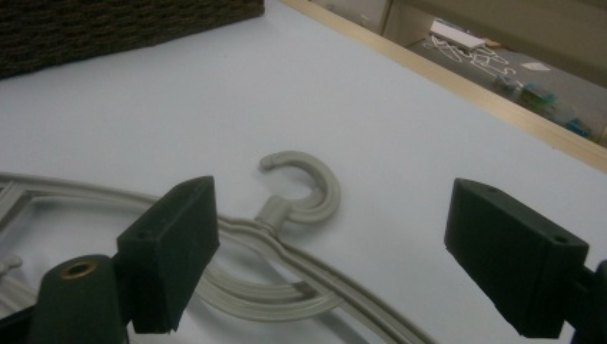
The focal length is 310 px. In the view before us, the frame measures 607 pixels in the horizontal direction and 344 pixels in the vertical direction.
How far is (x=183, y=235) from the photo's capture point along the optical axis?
76 millimetres

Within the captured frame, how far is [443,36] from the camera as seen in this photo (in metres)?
2.249

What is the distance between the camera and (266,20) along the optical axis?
0.477m

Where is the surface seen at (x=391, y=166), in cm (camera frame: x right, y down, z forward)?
(8.2, -0.5, 28.7)

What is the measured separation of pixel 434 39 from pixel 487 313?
96.88 inches

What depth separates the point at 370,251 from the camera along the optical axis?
22.5cm

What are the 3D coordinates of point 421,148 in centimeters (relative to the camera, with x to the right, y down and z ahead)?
(11.8, -2.4, 31.0)

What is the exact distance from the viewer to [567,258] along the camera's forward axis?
6.6 cm

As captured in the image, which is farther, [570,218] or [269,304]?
[570,218]

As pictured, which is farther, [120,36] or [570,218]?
[120,36]

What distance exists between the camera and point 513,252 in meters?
0.075

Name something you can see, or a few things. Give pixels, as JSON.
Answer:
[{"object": "pale grey plastic hanger", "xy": [285, 248]}, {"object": "beige hanger", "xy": [329, 194]}]

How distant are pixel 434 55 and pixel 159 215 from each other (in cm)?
235.6

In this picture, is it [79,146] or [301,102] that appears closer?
[79,146]

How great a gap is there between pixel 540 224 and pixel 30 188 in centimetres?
28.3

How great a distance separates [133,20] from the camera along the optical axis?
360 mm

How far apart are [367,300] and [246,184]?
0.126 meters

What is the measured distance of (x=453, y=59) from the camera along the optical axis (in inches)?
81.59
